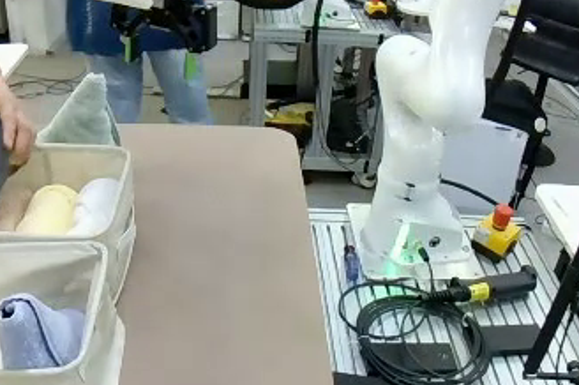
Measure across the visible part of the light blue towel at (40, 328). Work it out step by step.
Real span ~ 6.7 cm
Endpoints: (40, 302), (40, 368)
Span in the image = 368 - 302 = 66 px
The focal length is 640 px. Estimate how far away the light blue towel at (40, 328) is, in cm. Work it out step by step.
Distance from the camera = focal length * real span / span in the image = 640 * 6.7 / 66 = 65.0 cm
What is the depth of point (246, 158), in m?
1.18
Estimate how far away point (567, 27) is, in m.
2.33
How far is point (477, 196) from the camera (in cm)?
247.7
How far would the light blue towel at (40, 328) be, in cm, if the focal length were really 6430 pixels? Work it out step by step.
Distance from the camera = focal length * real span / span in the image = 6430 * 6.7 / 66 = 652.7 cm
